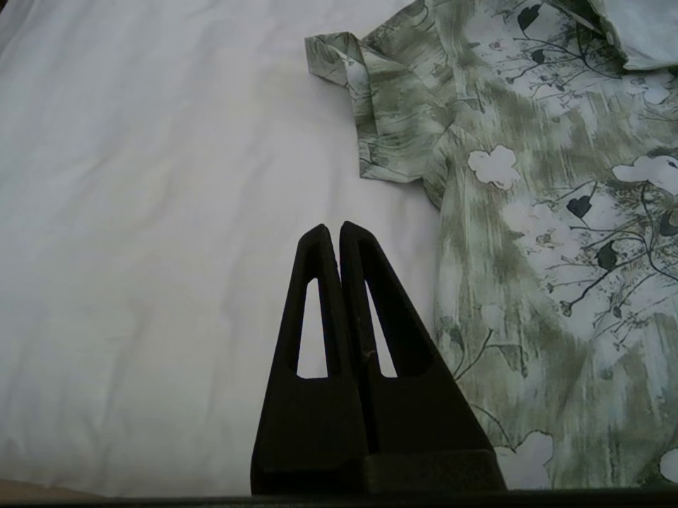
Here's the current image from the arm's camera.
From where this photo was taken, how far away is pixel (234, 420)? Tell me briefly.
Roughly 27.2 cm.
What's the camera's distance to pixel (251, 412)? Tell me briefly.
Somewhere near 27.5 cm.
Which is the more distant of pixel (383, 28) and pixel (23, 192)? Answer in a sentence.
Pixel (383, 28) sits farther back.
